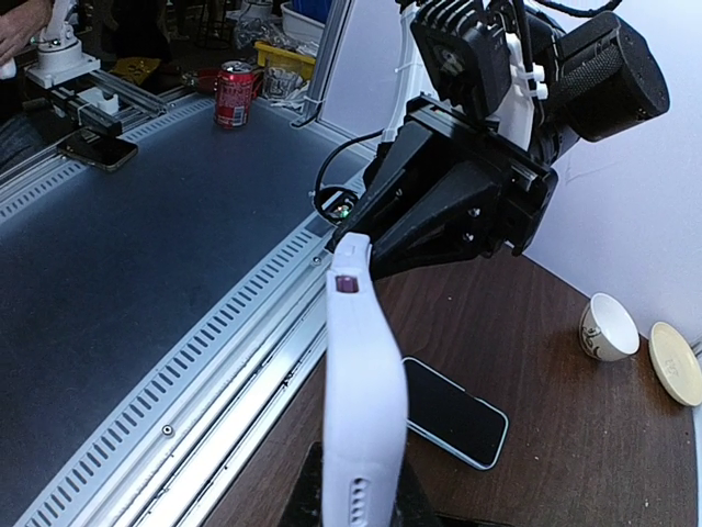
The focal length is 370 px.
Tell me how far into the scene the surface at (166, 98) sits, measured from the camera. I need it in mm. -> Its depth is about 653 millimetres.
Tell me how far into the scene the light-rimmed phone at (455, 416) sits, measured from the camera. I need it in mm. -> Its depth is about 374 millimetres.
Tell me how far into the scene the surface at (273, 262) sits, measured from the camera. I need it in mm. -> Its depth is about 455 millimetres.
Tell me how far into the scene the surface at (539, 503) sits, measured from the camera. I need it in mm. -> Its depth is about 329 millimetres.
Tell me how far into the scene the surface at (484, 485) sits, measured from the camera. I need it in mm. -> Its depth is about 334 millimetres.
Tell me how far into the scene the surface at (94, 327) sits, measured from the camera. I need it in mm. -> Its depth is about 322 millimetres.
